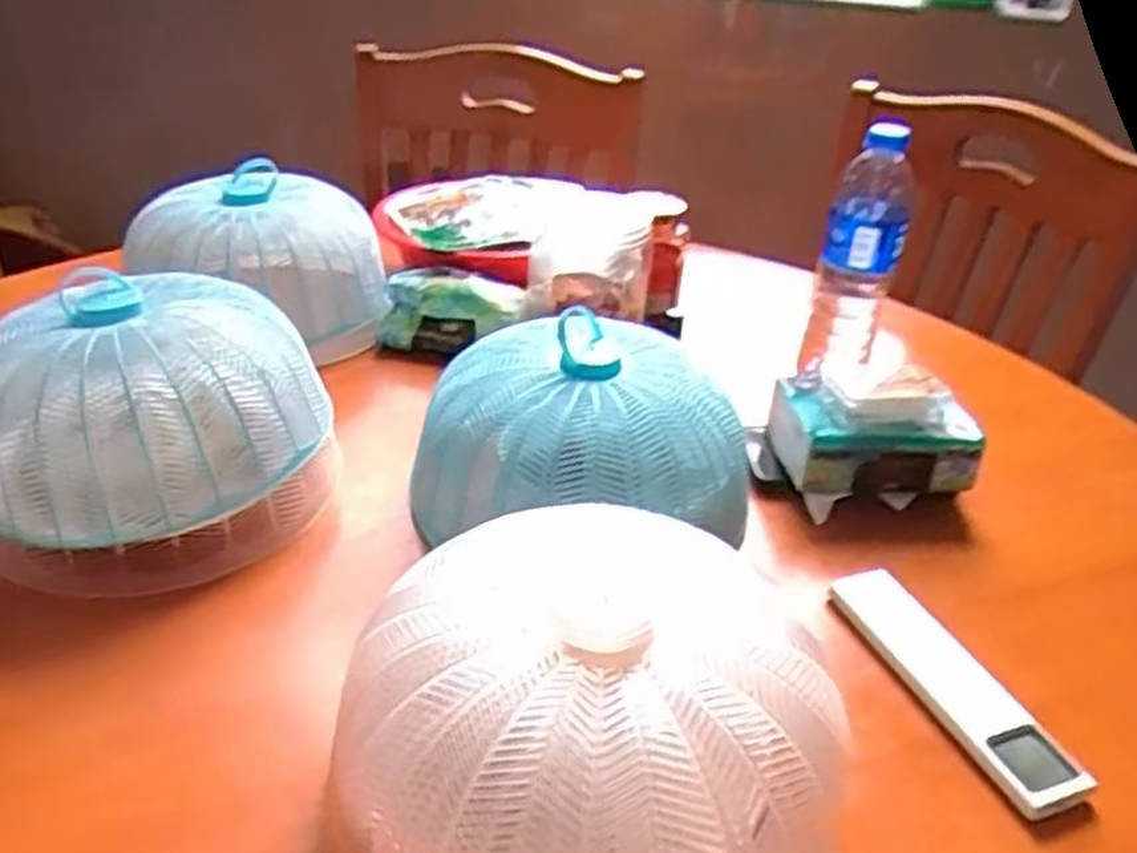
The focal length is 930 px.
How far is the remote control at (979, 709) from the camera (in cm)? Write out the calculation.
Edge pixels: (843, 576), (1069, 808)
True size across the view ≈ 18.8 cm
Size in pixels = √((1069 - 843)² + (808 - 576)²) = 324 px
Depth = focal length × true size / size in pixels = 930 × 18.8 / 324 = 54.0 cm
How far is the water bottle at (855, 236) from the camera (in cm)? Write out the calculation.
Edge pixels: (893, 119), (830, 377)
True size across the view ≈ 22.7 cm
Size in pixels = √((893 - 830)² + (377 - 119)²) = 266 px
Depth = focal length × true size / size in pixels = 930 × 22.7 / 266 = 79.4 cm
